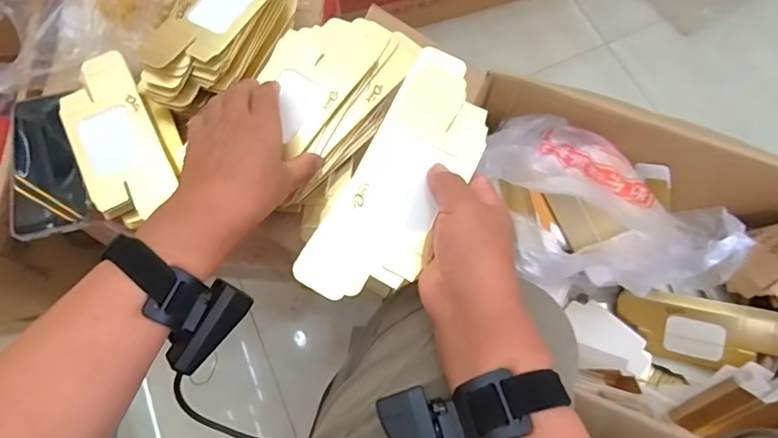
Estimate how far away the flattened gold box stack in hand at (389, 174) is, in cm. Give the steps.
Edges: (465, 64), (326, 298)
True span ≈ 21.4 cm
Span in pixels = √((465 - 326)² + (298 - 64)²) = 272 px
Focal length ≈ 500 px
Depth = focal length × true span / span in pixels = 500 × 21.4 / 272 = 39.3 cm
